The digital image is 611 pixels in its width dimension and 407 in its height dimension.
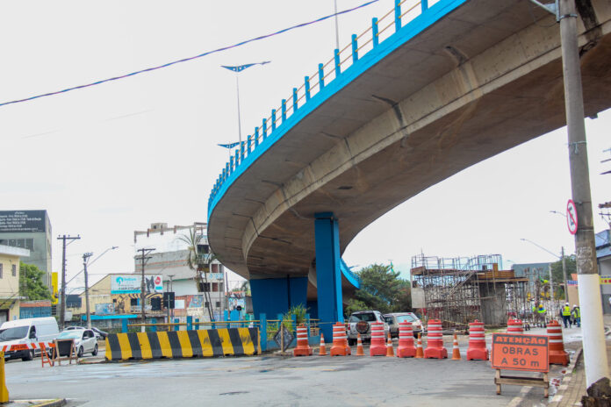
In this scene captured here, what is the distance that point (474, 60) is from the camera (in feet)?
54.5

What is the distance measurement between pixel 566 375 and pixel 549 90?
839 centimetres

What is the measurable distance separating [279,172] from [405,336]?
11.0 meters

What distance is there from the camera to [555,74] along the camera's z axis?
1576 centimetres

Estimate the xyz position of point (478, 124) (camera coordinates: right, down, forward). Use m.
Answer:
(5.45, -2.51, 19.02)

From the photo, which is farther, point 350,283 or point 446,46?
point 350,283

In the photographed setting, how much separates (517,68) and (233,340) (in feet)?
44.2

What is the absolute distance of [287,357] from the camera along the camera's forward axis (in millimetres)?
20562

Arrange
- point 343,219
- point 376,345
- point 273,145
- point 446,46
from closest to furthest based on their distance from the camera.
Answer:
1. point 446,46
2. point 376,345
3. point 273,145
4. point 343,219

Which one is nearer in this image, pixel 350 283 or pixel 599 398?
pixel 599 398

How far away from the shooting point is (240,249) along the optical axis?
150 feet

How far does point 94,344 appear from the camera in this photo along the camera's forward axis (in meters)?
31.9

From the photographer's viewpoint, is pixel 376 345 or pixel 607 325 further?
pixel 607 325

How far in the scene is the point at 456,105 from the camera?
17438 mm

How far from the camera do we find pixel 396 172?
23.9m

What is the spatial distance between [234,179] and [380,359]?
503 inches

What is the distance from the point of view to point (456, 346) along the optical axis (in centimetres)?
1661

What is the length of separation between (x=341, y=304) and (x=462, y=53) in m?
16.7

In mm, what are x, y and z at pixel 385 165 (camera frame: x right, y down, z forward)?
(3040, -1445, 22766)

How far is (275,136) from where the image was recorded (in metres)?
22.9

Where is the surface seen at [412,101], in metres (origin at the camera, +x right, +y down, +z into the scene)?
(3.36, -3.22, 18.95)

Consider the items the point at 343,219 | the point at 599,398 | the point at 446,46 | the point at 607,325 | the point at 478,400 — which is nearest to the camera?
the point at 599,398

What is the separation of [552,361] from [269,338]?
42.4ft
